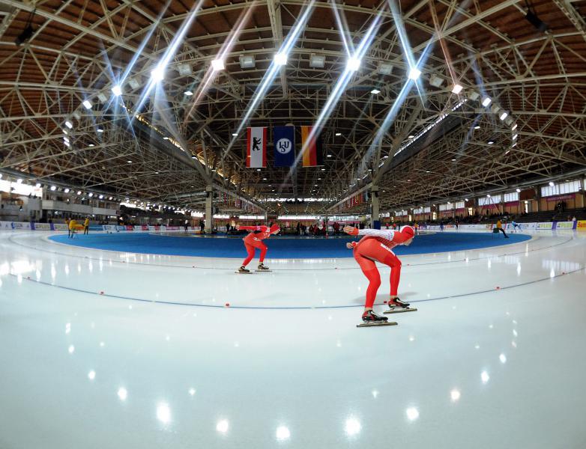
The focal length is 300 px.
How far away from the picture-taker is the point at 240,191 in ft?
143

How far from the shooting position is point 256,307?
4.20m

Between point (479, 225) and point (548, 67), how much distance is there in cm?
3667

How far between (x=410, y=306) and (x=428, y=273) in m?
3.19

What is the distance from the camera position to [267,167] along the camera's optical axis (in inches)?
1617

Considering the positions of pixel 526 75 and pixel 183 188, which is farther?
pixel 183 188

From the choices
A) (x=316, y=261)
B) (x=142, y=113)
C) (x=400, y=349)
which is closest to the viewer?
(x=400, y=349)

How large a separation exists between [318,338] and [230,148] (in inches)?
1117

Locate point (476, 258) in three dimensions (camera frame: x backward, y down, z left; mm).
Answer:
(-9672, 1113, -6004)

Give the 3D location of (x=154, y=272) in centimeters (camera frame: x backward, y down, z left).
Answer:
(-737, 118, 344)

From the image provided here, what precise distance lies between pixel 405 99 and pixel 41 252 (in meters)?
20.8

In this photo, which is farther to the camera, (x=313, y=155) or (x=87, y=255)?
(x=313, y=155)

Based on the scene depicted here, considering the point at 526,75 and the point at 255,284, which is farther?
the point at 526,75

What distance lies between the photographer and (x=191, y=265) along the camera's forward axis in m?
8.70

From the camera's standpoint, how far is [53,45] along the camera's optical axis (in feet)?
42.9

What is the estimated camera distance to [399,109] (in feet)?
75.9

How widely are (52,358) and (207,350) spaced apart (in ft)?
4.17

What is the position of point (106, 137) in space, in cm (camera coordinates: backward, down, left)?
(-2634, -776, 1655)

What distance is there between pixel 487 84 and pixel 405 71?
419 cm

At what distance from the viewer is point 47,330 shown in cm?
320

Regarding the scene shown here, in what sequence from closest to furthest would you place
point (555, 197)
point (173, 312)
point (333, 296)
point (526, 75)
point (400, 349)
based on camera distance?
point (400, 349), point (173, 312), point (333, 296), point (526, 75), point (555, 197)

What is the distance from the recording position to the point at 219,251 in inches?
509

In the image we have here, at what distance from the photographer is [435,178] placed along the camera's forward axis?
48375mm
